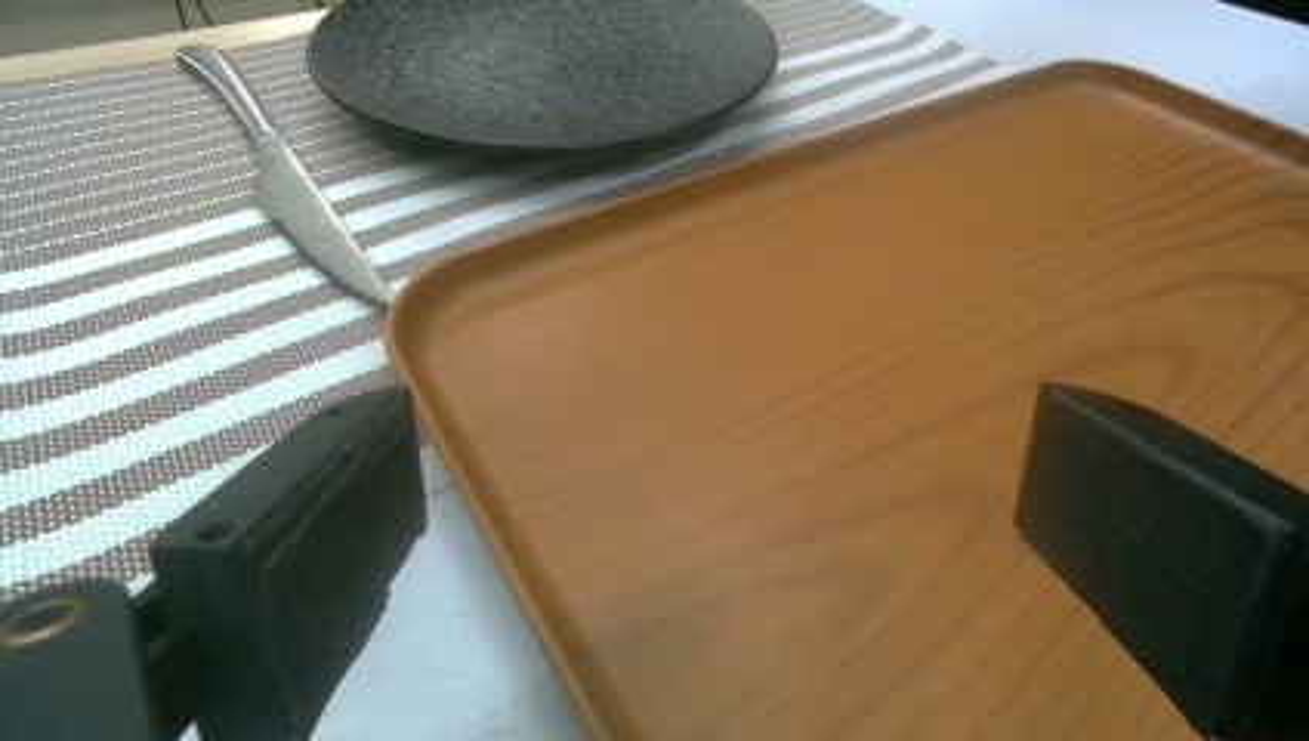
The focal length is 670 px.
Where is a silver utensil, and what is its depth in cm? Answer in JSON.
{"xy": [288, 196], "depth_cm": 24.3}
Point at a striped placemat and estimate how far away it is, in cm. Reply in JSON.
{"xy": [183, 338], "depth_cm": 19.7}
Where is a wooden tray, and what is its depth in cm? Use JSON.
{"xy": [723, 372], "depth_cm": 19.6}
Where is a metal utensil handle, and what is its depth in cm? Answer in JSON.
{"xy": [202, 57], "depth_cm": 31.3}
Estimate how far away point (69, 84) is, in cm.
29.7
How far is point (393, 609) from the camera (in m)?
0.147
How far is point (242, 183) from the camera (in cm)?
25.4
